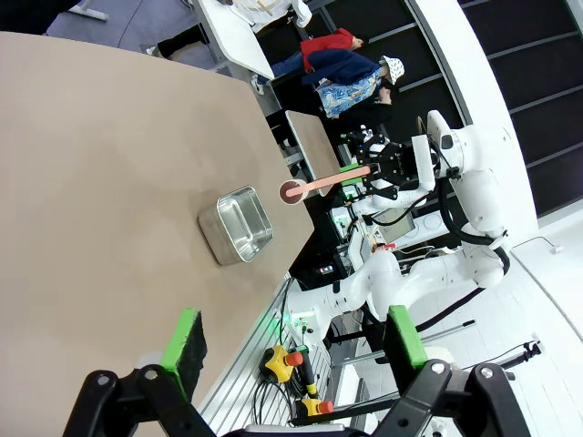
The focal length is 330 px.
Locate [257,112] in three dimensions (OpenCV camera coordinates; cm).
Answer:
(-11.6, -38.6, 110.1)

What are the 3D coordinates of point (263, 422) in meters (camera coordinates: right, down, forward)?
(-0.069, 0.506, 0.734)

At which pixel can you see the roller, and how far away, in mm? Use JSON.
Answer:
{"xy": [319, 185], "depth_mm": 608}

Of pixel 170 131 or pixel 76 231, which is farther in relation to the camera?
pixel 170 131

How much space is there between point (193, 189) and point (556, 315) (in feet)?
11.880

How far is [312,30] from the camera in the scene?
13.088 ft

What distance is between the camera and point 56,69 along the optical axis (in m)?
0.355

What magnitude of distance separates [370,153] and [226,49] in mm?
793

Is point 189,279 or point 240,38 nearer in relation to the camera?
point 189,279

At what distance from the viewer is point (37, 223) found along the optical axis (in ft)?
0.948

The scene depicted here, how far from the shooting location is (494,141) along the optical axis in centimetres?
52.8

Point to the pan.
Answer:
[236,224]

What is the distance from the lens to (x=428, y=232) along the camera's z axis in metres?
4.396

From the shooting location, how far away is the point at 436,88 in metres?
4.000

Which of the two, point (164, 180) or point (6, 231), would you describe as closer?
point (6, 231)

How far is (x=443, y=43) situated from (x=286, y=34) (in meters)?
2.080

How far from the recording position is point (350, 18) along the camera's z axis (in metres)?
3.899

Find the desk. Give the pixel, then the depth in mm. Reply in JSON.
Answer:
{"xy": [92, 163], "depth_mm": 391}

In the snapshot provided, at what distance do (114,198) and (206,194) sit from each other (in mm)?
237

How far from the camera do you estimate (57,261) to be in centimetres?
30.2
